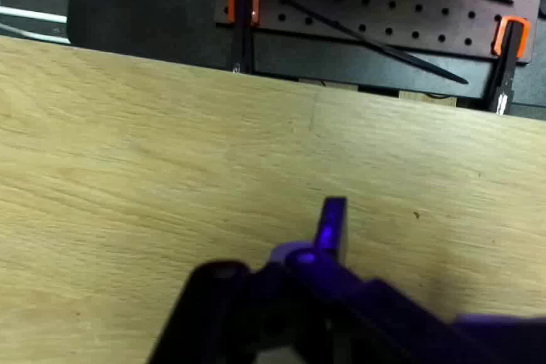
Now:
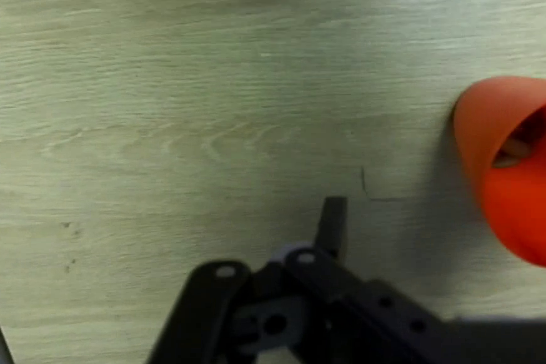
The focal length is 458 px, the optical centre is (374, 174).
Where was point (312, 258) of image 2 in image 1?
on the gripper
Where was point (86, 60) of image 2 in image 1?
out of view
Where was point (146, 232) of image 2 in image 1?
out of view
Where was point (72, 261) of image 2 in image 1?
out of view
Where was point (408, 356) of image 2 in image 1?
on the gripper
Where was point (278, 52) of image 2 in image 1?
out of view
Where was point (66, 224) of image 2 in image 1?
out of view
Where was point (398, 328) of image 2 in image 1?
on the gripper
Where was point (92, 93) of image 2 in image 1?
out of view
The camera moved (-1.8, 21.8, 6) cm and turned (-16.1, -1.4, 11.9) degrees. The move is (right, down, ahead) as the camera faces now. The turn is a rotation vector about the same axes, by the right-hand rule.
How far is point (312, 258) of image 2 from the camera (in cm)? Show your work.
In image 1: it moves with the camera, so can't triangulate
Depth ~ 12.1 cm
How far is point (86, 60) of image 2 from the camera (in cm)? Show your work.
In image 1: out of view, so can't triangulate
Depth ~ 29.2 cm
